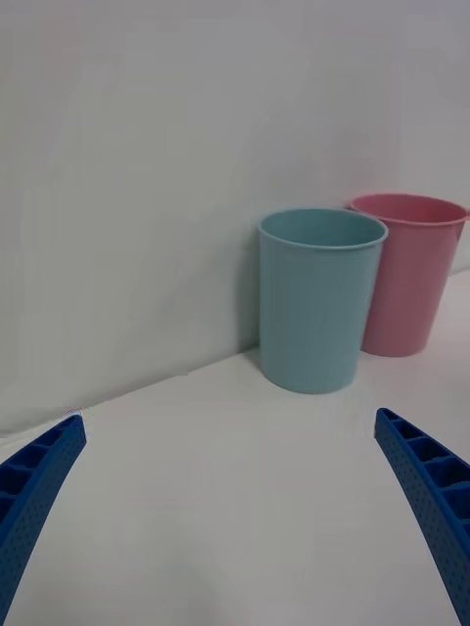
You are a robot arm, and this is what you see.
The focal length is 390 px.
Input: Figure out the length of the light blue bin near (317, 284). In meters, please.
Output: 0.26 m
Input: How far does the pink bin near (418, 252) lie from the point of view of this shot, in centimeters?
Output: 53 cm
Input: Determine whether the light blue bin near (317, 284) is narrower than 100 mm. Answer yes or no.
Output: No
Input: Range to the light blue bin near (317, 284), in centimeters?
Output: 46 cm
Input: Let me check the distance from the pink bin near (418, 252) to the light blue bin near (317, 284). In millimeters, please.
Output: 174 mm
